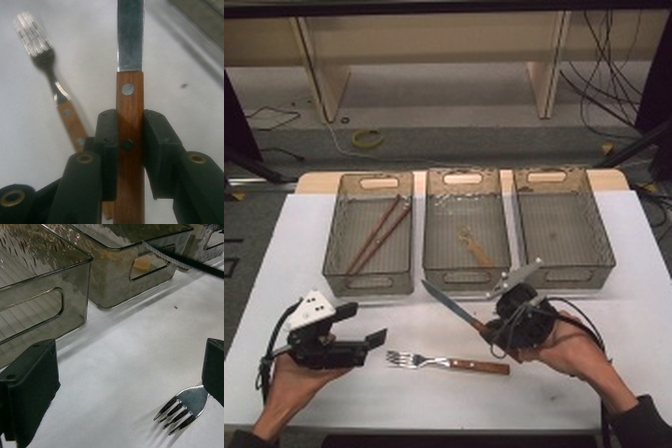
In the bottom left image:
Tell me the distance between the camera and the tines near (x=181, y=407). 6.7 in
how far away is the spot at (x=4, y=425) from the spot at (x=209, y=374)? 3.4 in
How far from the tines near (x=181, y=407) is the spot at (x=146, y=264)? 6.9 in
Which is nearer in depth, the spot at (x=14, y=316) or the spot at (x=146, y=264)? the spot at (x=14, y=316)
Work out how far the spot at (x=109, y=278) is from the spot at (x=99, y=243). 1.4 in
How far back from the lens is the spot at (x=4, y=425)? 2.6 in
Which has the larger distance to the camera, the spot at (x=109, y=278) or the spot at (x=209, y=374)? the spot at (x=109, y=278)
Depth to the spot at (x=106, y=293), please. 9.0 in
